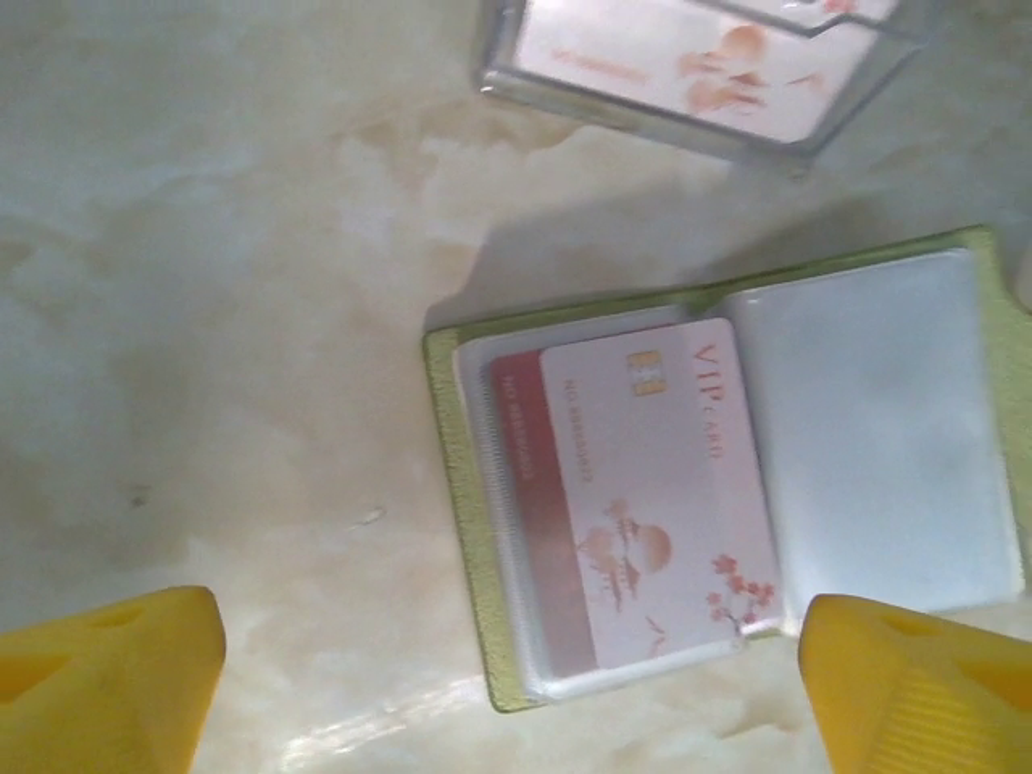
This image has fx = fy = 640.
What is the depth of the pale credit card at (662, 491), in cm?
16.8
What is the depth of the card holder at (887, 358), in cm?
17.7
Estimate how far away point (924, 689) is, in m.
0.068
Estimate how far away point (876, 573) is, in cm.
17.1
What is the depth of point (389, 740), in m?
0.167
